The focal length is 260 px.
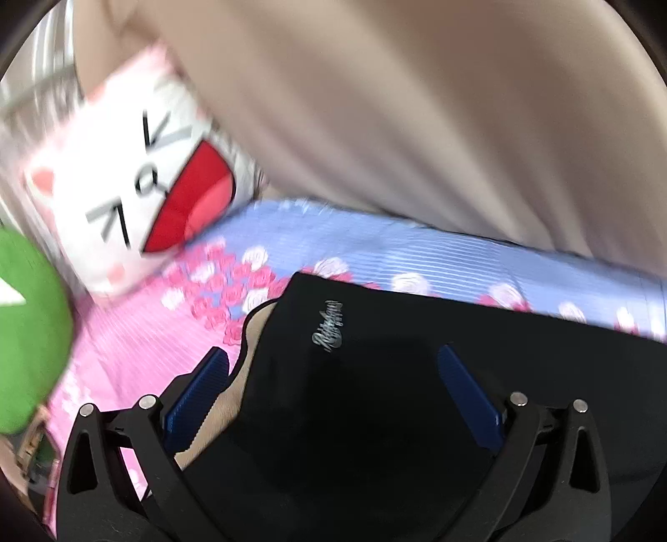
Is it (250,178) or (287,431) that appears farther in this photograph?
(250,178)

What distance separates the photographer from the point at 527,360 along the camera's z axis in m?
0.157

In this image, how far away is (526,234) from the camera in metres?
0.244

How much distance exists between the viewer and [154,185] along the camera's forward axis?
266mm

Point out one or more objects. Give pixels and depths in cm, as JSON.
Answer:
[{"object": "black pants", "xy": [417, 396], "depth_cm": 15.6}, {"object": "cat pillow", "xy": [138, 200], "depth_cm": 25.9}]

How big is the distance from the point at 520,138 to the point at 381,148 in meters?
0.149

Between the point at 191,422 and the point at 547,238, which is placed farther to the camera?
the point at 547,238

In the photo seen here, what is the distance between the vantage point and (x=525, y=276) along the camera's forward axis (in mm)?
231

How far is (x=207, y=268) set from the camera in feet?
0.977

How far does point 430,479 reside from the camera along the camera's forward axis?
11.2cm

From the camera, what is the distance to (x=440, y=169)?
0.238m

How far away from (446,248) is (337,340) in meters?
0.176

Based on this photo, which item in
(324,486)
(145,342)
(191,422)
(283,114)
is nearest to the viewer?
(191,422)

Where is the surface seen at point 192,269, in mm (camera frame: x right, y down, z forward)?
(-183, -4, 300)

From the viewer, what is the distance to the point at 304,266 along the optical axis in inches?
11.15

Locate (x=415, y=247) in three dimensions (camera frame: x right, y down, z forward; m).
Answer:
(0.097, -0.030, 0.287)

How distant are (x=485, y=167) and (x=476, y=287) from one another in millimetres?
123

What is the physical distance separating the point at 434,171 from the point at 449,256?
0.096 metres
